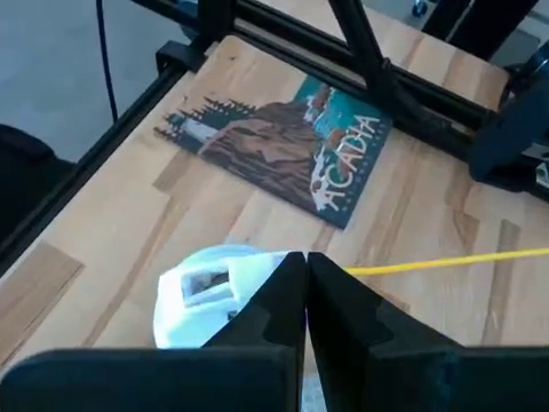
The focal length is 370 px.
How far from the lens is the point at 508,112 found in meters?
0.165

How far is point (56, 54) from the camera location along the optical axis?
1392 mm

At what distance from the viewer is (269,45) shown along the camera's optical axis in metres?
0.437

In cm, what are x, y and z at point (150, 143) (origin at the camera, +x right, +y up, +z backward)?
(-12.5, 6.3, -37.2)

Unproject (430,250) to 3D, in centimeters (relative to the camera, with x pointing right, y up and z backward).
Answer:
(15.3, -4.3, -36.4)

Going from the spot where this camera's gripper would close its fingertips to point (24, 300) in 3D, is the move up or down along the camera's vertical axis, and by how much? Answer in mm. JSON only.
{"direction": "down", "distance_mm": 57}

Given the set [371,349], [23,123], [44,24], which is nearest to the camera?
[371,349]

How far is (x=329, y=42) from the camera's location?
17.45 inches

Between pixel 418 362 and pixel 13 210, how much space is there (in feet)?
1.371

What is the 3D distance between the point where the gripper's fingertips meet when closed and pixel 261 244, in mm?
234

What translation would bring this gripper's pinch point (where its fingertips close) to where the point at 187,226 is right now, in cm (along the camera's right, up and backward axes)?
(-9.0, 0.0, -23.0)

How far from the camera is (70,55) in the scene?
4.594 ft

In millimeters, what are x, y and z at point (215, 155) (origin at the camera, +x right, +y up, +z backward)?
(-59, 51, -372)

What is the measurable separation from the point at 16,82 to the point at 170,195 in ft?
4.384

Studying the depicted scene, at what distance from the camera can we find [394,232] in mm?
366

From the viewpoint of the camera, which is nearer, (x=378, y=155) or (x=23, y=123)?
(x=378, y=155)

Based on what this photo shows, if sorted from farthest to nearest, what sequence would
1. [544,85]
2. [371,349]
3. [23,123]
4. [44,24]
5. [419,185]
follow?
[44,24] → [23,123] → [419,185] → [544,85] → [371,349]

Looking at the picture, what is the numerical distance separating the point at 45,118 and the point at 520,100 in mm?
1452

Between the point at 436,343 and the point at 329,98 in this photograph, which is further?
the point at 329,98

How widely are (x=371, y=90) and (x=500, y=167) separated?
244 mm

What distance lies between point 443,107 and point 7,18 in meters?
1.710

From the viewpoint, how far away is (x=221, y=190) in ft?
1.181

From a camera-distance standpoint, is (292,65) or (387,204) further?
(292,65)

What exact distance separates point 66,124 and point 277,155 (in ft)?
3.843

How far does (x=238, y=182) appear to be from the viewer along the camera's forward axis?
36.6cm

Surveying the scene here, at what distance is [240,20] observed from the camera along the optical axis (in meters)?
0.452

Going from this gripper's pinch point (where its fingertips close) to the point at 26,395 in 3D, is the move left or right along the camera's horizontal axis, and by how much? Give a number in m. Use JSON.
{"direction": "left", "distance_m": 0.033}
